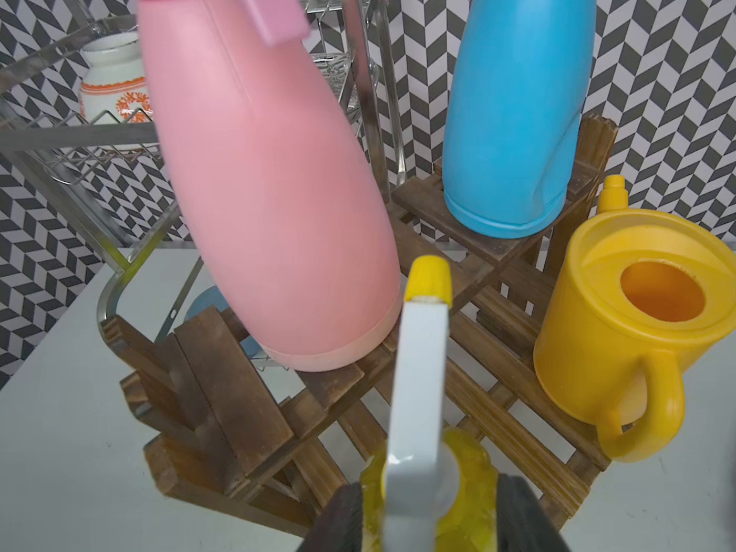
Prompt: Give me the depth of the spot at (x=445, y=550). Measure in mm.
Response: From where the picture was taken, the spot at (x=445, y=550) is about 101 mm away.

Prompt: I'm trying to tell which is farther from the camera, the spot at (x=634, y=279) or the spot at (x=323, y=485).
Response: Of the two, the spot at (x=634, y=279) and the spot at (x=323, y=485), the farther is the spot at (x=323, y=485).

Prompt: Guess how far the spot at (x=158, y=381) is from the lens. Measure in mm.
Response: The spot at (x=158, y=381) appears at a camera distance of 190 mm.

